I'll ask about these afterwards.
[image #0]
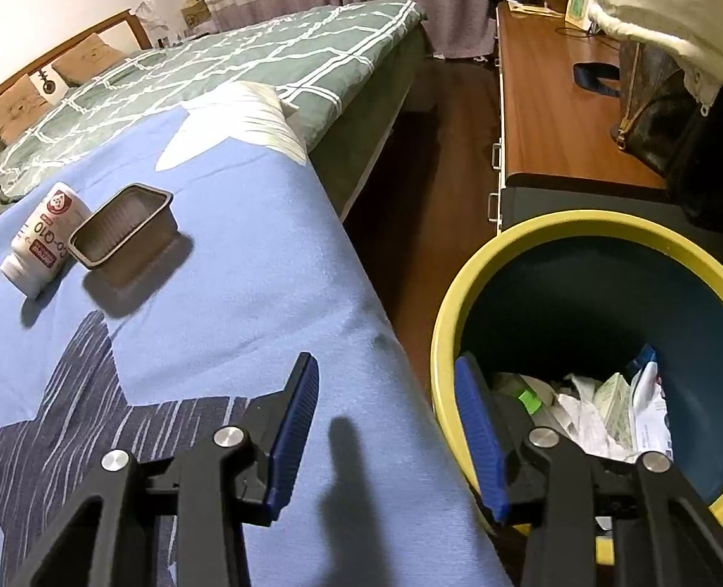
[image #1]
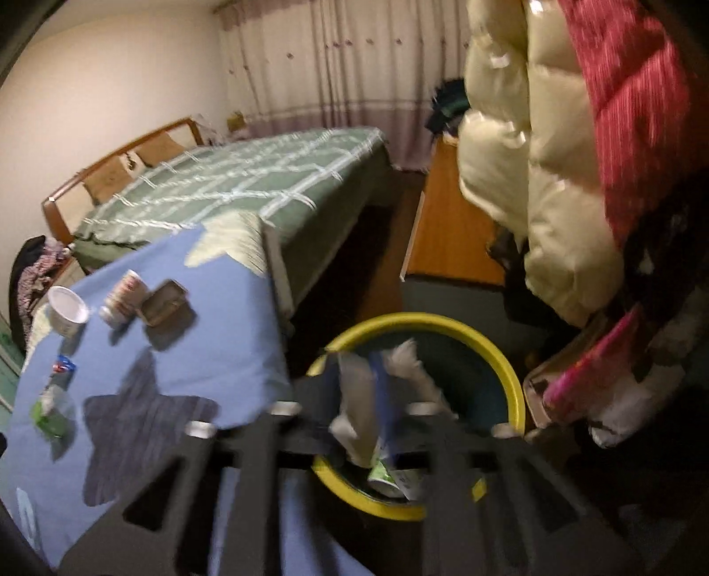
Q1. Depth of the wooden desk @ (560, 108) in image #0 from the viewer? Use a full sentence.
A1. Relative to the camera, the wooden desk @ (560, 108) in image #0 sits at a depth of 59.8cm.

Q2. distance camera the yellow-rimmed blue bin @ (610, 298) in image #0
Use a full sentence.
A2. The camera's distance to the yellow-rimmed blue bin @ (610, 298) in image #0 comes out to 26.1cm.

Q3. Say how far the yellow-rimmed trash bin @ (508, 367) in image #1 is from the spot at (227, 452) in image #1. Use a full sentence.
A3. A straight line from the yellow-rimmed trash bin @ (508, 367) in image #1 to the spot at (227, 452) in image #1 would be 29.1cm long.

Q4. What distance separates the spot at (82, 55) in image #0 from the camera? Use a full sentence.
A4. The spot at (82, 55) in image #0 has a depth from the camera of 167.0cm.

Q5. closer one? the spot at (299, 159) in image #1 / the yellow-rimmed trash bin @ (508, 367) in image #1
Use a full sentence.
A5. For the spot at (299, 159) in image #1 versus the yellow-rimmed trash bin @ (508, 367) in image #1, closer to the camera is the yellow-rimmed trash bin @ (508, 367) in image #1.

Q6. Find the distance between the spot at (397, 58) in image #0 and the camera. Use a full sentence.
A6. In camera coordinates, the spot at (397, 58) in image #0 has a depth of 130.9cm.

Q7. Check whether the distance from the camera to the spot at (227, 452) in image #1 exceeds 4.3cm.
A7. yes

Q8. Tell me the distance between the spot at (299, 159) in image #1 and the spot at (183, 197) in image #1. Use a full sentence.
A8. The spot at (183, 197) in image #1 lies at a distance from the spot at (299, 159) in image #1 of about 68.7cm.

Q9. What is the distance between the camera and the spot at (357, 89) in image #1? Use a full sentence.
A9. Relative to the camera, the spot at (357, 89) in image #1 sits at a depth of 224.0cm.

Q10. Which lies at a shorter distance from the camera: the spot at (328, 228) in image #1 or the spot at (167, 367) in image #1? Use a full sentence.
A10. Between the spot at (167, 367) in image #1 and the spot at (328, 228) in image #1, the nearer to the camera turns out to be the spot at (167, 367) in image #1.

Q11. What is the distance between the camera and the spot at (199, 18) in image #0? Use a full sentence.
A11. The photo places the spot at (199, 18) in image #0 at a depth of 253.2cm.

